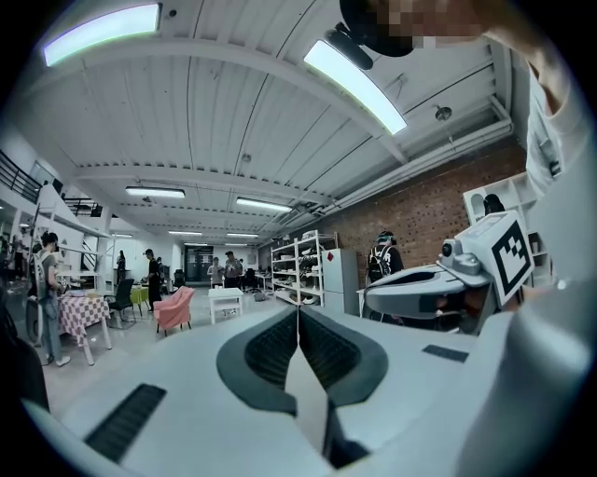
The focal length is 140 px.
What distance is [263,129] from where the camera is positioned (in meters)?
1.489

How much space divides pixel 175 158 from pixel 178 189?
1.764ft

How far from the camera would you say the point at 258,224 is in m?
5.231

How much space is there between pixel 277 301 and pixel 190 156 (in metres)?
4.705

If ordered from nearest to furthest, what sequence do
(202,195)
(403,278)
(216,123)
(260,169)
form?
(403,278) < (216,123) < (260,169) < (202,195)

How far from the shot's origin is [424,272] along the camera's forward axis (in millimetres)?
138

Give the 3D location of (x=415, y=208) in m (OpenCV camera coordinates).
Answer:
(1.937, -0.492, 1.912)

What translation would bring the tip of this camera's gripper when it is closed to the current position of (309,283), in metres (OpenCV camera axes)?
(0.314, 1.276, 3.854)

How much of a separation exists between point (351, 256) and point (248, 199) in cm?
233.5

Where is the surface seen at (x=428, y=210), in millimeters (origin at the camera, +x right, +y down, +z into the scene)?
(2056, -441, 1736)

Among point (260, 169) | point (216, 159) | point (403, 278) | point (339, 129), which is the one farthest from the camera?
point (260, 169)

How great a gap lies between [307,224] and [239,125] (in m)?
3.455

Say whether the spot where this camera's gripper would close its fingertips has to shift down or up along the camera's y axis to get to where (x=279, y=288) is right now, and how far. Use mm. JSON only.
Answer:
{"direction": "down", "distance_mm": 1938}

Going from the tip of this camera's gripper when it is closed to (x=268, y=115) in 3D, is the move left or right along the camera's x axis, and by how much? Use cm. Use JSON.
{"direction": "left", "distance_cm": 34.9}

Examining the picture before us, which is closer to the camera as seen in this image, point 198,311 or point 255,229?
point 198,311

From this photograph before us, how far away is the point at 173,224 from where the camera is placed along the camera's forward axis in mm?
4320

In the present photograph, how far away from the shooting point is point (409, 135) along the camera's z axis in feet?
4.753

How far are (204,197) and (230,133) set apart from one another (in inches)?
81.42

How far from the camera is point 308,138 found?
1684 millimetres

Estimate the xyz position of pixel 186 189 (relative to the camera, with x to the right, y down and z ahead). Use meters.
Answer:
(-2.410, -1.045, 2.487)

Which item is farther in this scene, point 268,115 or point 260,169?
point 260,169

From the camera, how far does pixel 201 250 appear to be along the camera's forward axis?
5224mm

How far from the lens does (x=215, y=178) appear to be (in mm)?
2137

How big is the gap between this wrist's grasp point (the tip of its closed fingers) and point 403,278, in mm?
131

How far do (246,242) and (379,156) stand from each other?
5374mm

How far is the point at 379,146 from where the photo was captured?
1.768 m

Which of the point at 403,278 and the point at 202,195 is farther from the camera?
the point at 202,195
